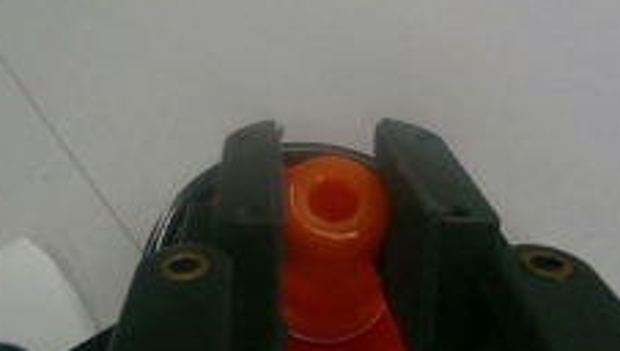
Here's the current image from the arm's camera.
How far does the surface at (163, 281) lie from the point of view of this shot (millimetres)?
roughly 66 millimetres
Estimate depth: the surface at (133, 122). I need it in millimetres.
roughly 160 millimetres
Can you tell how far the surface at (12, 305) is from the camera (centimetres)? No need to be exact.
roughly 13 centimetres
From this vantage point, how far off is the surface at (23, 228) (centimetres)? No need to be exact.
roughly 14 centimetres
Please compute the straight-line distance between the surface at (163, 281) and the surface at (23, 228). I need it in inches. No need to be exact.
roughly 4 inches
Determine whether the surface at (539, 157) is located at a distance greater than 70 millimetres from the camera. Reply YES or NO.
YES
